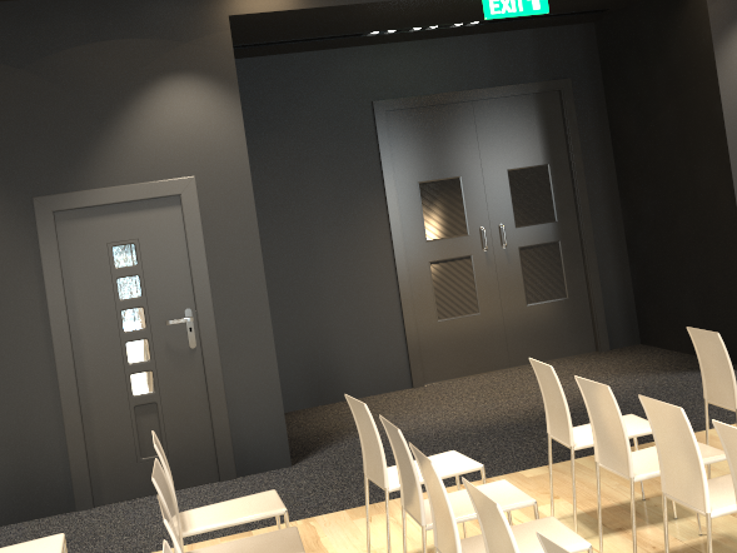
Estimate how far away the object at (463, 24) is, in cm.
1011.3
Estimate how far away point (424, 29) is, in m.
9.990
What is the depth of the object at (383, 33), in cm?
989.4
